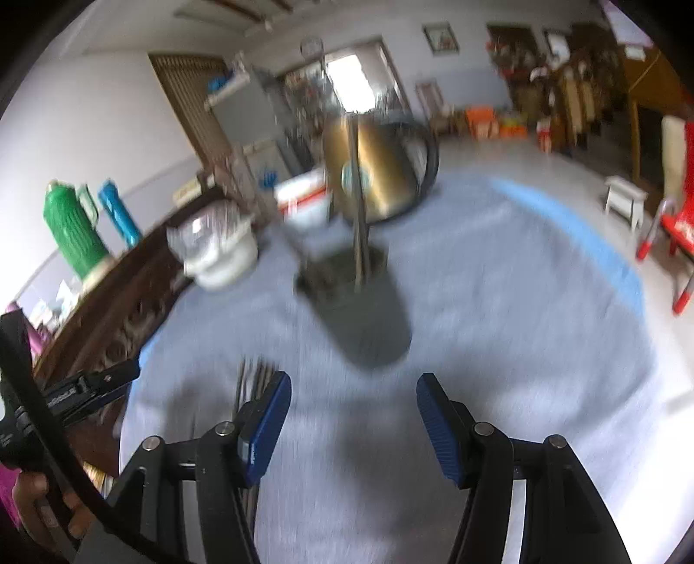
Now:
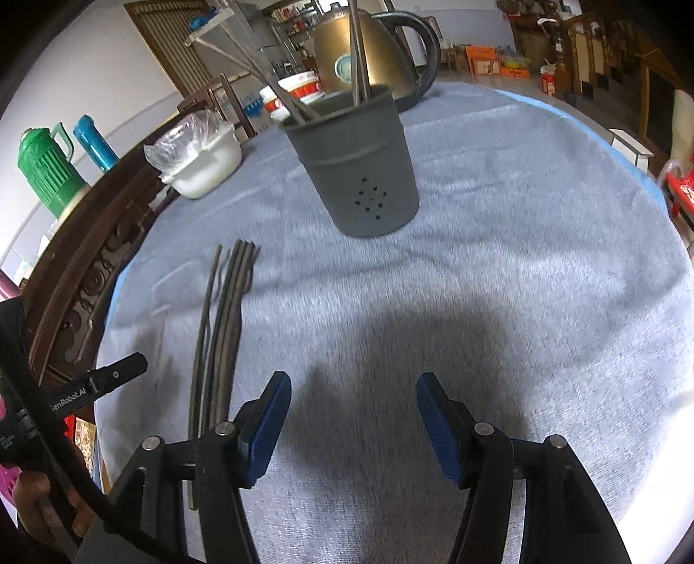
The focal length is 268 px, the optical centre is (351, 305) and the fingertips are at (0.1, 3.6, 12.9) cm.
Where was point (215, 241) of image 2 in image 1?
[237, 346]
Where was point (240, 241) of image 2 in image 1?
[262, 358]
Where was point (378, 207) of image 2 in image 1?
[376, 351]
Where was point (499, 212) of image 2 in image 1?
[478, 344]
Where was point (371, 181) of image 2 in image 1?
[369, 331]
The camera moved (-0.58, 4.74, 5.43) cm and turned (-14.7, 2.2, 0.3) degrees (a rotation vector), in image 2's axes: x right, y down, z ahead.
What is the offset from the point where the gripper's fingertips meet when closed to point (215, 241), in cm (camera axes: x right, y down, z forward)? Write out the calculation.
In image 1: (237, 346)
Lens distortion: too large to triangulate
Depth ≈ 28.6 cm
Right of the camera ≈ -16.4 cm
Down from the camera ≈ -7.7 cm
Offset = (right, down, depth) - fingertips = (-16.4, -7.7, 28.6) - (0.1, 3.6, 12.9) = (-16.5, -11.3, 15.7) cm
Is that point where the fingertips would close? no
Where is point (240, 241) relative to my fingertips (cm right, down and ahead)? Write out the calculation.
In image 1: (262, 358)
Lens distortion: too large to triangulate
Depth ≈ 23.6 cm
Right of the camera ≈ -10.7 cm
Down from the camera ≈ -6.2 cm
Offset = (right, down, depth) - fingertips = (-10.7, -6.2, 23.6) - (0.1, 3.6, 12.9) = (-10.8, -9.8, 10.7) cm
Is that point where the fingertips would close? no
